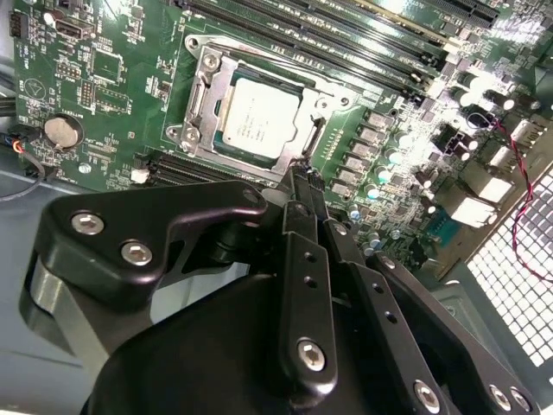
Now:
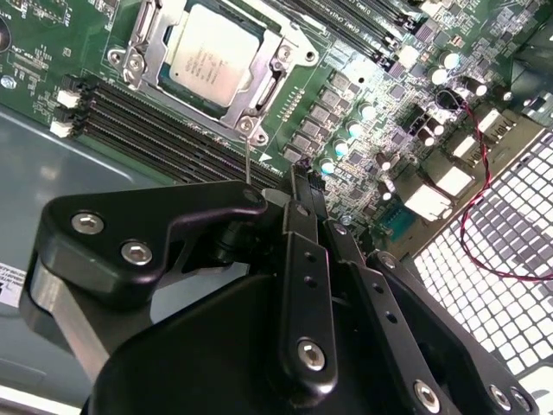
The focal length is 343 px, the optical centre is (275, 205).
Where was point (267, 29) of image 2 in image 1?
[305, 88]
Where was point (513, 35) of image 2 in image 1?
[532, 49]
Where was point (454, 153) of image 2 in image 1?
[491, 162]
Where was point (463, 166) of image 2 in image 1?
[500, 171]
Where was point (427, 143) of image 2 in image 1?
[463, 158]
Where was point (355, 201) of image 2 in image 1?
[401, 216]
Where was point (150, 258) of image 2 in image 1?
on the gripper
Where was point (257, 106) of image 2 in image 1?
[303, 152]
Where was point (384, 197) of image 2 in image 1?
[429, 211]
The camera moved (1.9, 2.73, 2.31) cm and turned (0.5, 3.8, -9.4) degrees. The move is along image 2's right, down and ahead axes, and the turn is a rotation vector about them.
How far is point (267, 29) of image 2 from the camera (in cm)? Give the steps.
Match in image 1: (305, 88)
Lens distortion: small
Corrected for the turn = (305, 88) rotated by (-0.5, -3.8, 9.4) degrees = (301, 96)
Parallax in y = 96 - 29 = 67 px
Pixels from centre = 96 - 205 = -109 px
Depth = (focal length * move down - pixels from centre * move ahead) / parallax = (343 * 2.73 - (-109) * 2.31) / 67 = (936.39 - (-251.79)) / 67 = 1188.18 / 67 = 17.7 cm
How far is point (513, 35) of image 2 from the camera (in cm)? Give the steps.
Match in image 1: (532, 49)
Lens distortion: small
Corrected for the turn = (532, 49) rotated by (-0.5, -3.8, 9.4) degrees = (518, 100)
Parallax in y = 100 - 35 = 65 px
Pixels from centre = 100 - 205 = -105 px
Depth = (focal length * move down - pixels from centre * move ahead) / parallax = (343 * 2.73 - (-105) * 2.31) / 65 = (936.39 - (-242.55)) / 65 = 1178.94 / 65 = 18.1 cm
